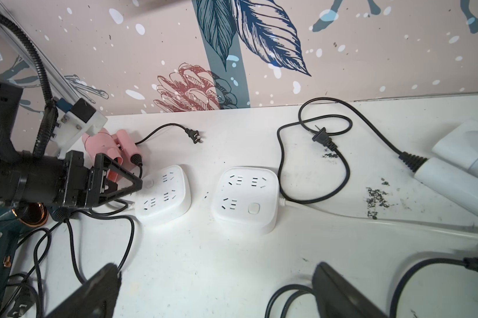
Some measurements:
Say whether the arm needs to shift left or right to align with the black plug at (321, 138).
That's right.
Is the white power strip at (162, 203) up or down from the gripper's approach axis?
Go down.
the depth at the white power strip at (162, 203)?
Looks like 338 millimeters.
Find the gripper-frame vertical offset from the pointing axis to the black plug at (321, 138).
It's 34 millimeters down in the gripper's frame.
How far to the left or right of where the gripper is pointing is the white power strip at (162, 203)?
My estimate is 95 millimeters left.
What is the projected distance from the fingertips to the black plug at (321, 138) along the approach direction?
269 millimeters ahead.
